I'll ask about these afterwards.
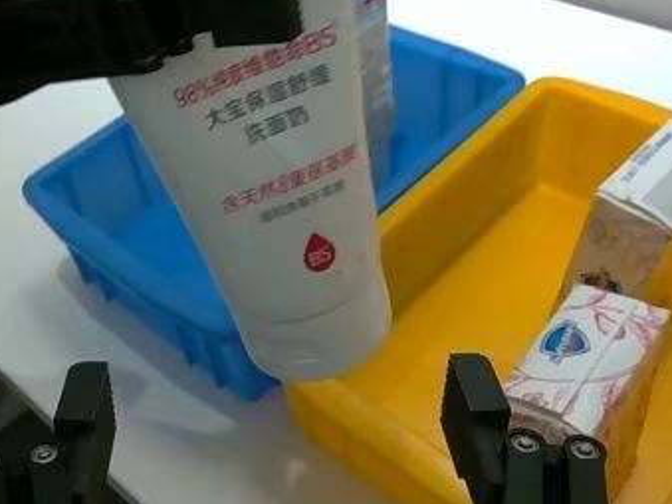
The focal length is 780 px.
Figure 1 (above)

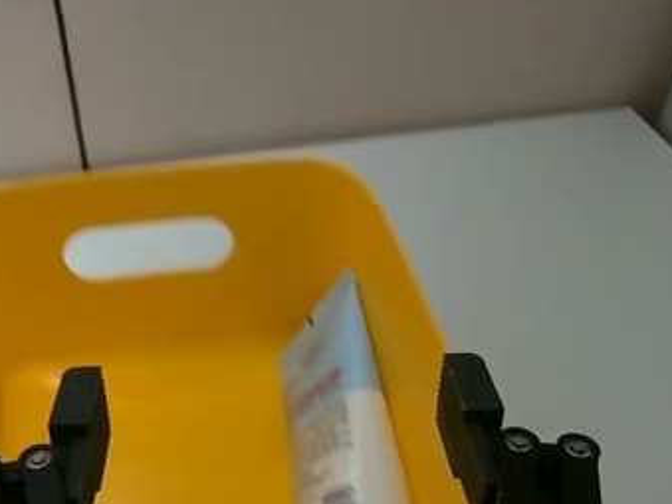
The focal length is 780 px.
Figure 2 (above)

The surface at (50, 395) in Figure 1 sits 41.6 cm from the camera.
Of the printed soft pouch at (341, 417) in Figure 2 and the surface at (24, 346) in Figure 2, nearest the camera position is the printed soft pouch at (341, 417) in Figure 2.
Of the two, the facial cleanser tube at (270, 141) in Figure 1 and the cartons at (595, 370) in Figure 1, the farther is the cartons.
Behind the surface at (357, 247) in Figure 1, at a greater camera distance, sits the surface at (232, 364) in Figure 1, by 13.3 cm.
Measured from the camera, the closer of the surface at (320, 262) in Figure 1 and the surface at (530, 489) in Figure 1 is the surface at (530, 489) in Figure 1.
